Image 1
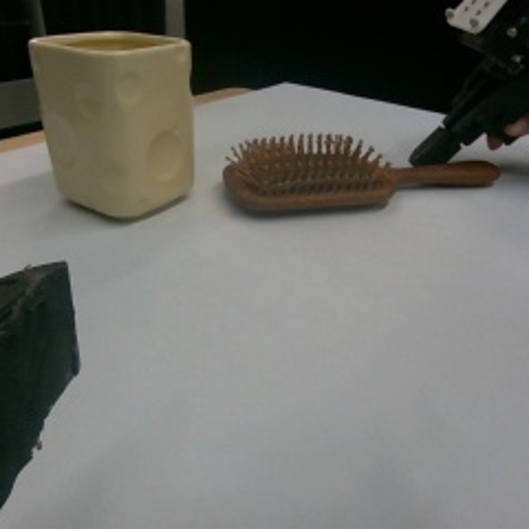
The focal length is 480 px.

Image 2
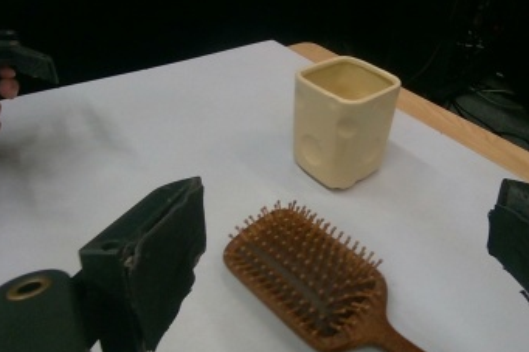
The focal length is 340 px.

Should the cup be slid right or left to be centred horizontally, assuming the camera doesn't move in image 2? left
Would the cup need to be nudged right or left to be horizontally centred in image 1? right
